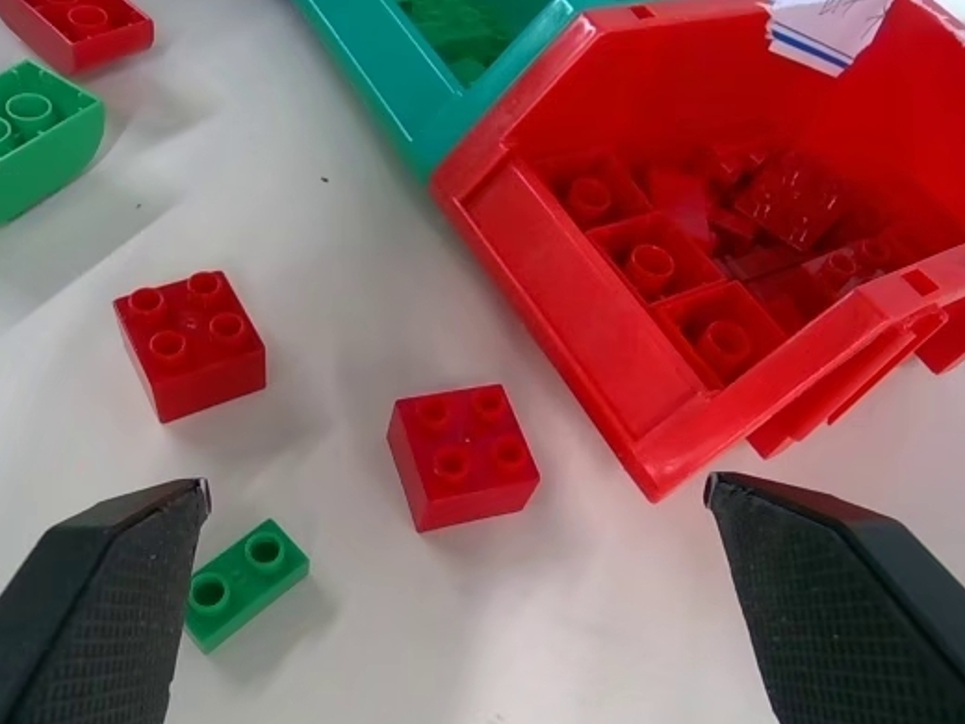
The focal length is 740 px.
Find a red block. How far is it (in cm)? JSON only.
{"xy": [461, 452], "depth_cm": 19.4}
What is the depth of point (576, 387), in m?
0.213
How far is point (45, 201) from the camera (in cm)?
23.6
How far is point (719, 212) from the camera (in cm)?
27.3
